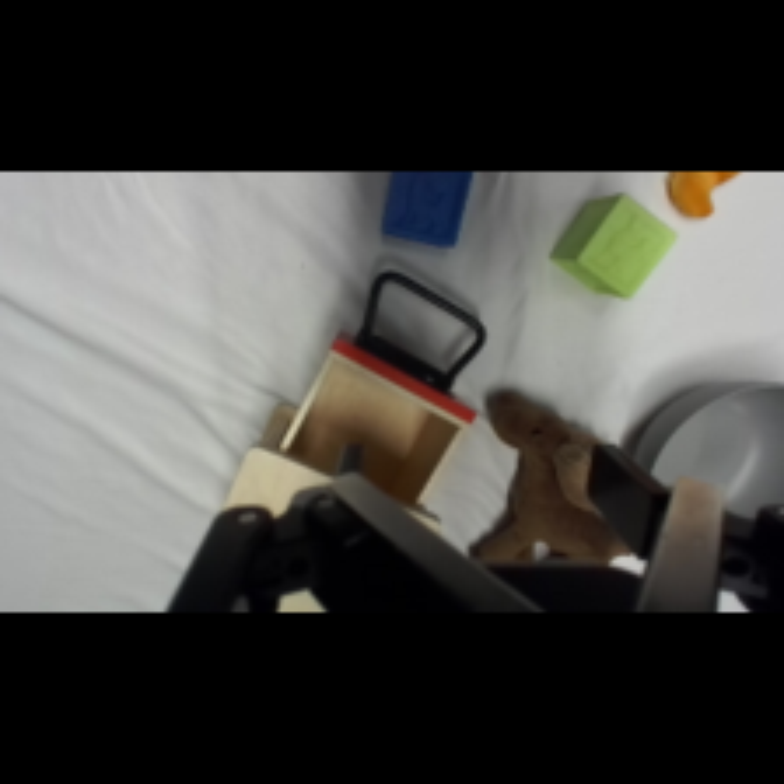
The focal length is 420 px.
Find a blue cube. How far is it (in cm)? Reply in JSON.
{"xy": [428, 204], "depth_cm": 30.2}
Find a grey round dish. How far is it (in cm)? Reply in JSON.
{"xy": [719, 439], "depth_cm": 42.1}
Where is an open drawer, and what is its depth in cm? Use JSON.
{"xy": [376, 435], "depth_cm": 39.9}
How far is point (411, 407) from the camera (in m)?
0.392
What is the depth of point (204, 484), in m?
0.417
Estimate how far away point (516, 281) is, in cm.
37.3
